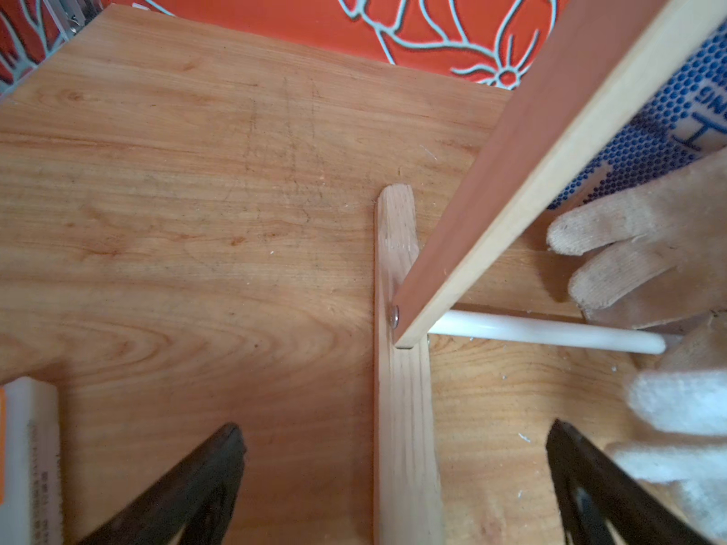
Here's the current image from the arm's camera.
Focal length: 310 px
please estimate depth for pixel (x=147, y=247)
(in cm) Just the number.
19
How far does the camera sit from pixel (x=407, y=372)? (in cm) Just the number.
16
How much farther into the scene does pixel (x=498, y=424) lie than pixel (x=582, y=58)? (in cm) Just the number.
11
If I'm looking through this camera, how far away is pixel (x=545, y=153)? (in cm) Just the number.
7
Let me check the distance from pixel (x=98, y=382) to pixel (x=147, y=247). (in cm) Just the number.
7
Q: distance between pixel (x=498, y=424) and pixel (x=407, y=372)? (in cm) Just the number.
6
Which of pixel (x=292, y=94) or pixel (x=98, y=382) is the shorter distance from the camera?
pixel (x=98, y=382)
